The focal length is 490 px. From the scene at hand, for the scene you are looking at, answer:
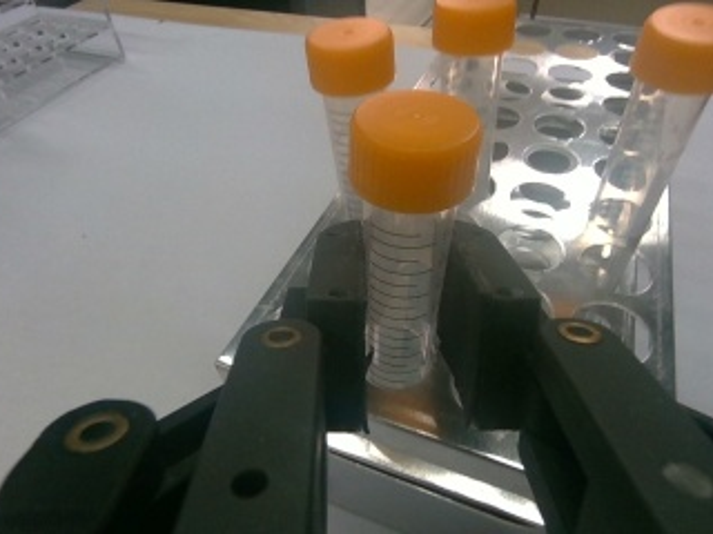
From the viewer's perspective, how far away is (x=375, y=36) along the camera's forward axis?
0.110 m

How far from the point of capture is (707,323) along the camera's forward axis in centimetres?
20.4

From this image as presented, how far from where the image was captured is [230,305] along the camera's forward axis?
225 millimetres

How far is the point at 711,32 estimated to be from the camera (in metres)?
0.097

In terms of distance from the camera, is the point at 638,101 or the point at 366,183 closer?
the point at 366,183

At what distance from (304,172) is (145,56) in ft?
0.787

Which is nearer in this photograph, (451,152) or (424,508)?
(451,152)

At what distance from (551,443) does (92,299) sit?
22.3cm

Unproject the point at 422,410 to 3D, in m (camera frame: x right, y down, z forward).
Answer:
(0.013, 0.028, 0.096)

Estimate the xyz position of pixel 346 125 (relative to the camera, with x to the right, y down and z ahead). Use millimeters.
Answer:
(-2, -33, 112)

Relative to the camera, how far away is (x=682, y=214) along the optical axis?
0.252 m

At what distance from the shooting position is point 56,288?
0.239 m

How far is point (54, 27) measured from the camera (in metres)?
0.395

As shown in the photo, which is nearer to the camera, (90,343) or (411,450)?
(411,450)

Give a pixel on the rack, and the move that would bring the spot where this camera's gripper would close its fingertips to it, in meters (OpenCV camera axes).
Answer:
[564, 143], offset (0.064, -0.051, 0.060)

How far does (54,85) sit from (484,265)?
1.377 feet

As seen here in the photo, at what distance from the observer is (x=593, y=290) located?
12.4cm
